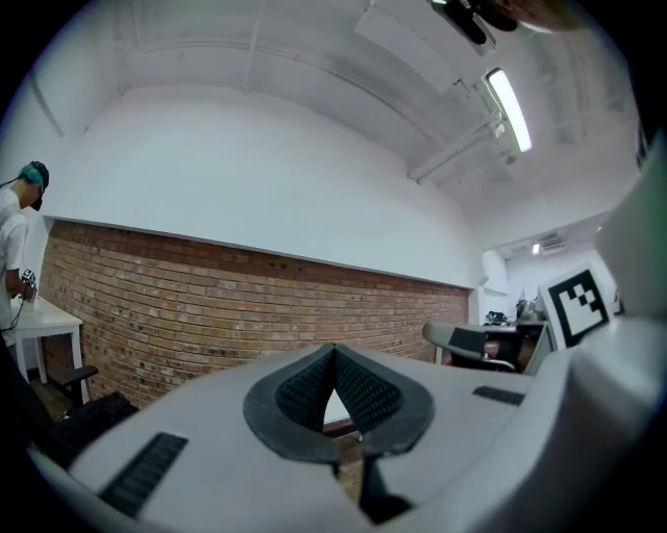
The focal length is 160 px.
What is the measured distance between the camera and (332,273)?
1231 millimetres

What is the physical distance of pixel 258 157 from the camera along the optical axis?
98.5 cm

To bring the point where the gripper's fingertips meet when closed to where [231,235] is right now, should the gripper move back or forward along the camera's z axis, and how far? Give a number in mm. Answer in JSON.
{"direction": "forward", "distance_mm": 713}

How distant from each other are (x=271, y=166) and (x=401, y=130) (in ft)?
5.859

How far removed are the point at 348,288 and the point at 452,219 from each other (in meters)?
2.472

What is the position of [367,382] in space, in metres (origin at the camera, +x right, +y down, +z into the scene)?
(0.018, 0.062, 0.072)

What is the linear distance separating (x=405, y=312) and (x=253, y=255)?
4.929 feet

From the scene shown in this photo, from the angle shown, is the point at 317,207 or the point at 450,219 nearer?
the point at 317,207

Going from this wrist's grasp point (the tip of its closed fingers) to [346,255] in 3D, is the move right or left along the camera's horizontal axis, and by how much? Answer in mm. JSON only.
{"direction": "right", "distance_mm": 90}

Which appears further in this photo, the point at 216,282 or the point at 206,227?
the point at 216,282

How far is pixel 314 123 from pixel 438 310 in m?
2.687

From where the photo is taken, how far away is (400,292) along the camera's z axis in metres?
1.541

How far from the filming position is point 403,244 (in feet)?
4.887

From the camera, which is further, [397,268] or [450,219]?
[450,219]

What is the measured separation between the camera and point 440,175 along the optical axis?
2164mm

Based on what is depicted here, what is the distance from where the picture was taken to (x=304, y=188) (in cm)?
110.6

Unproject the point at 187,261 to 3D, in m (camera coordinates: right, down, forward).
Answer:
(-0.925, -0.030, 0.789)

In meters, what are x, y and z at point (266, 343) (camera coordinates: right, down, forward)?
(-0.430, 0.493, 0.913)

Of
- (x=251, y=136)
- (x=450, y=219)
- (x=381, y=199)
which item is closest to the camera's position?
(x=251, y=136)

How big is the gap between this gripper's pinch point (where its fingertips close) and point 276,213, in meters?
1.023

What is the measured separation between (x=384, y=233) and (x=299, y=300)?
0.934m

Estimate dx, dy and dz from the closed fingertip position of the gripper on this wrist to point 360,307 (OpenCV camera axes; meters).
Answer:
(0.216, 0.291, 1.173)

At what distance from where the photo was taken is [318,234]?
107.9cm

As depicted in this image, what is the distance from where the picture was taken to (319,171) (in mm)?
1205

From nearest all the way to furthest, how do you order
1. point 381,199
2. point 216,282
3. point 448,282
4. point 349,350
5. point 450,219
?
point 349,350
point 216,282
point 381,199
point 448,282
point 450,219

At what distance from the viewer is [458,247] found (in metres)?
2.189

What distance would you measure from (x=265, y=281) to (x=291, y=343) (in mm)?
449
